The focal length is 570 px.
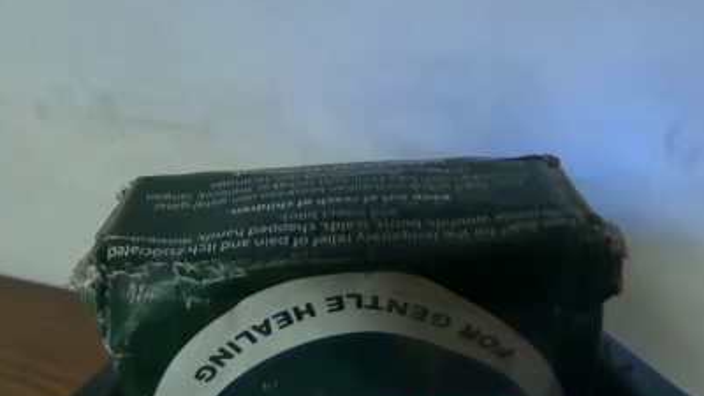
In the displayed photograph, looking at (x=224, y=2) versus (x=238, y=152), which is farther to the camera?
(x=238, y=152)

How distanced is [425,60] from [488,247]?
0.417 feet

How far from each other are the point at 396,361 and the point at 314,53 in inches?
5.58

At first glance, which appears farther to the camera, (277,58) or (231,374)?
(277,58)

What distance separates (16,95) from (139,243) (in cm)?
21.5

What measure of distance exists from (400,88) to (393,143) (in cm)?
2.4

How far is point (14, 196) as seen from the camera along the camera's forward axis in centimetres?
29.3

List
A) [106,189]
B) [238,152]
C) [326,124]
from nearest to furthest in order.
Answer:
[326,124] < [238,152] < [106,189]

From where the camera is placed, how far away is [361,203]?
2.93 inches

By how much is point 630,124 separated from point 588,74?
0.071 feet

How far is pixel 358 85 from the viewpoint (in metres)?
0.194

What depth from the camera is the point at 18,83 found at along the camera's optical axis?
234mm

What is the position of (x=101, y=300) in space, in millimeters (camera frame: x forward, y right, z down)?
(64, -28, 11)

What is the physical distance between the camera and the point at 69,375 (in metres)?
0.309

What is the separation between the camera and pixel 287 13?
18.3cm

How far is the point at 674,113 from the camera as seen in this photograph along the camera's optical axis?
0.170m

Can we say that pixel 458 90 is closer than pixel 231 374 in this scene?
No

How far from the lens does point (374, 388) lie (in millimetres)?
68

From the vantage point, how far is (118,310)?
0.210 feet

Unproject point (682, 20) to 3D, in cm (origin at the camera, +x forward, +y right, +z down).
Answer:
(15.2, 8.9, -4.8)

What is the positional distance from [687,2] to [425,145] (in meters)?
0.090

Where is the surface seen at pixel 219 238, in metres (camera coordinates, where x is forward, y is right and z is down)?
(0.068, -0.016, 0.005)

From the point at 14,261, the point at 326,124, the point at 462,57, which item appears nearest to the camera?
the point at 462,57
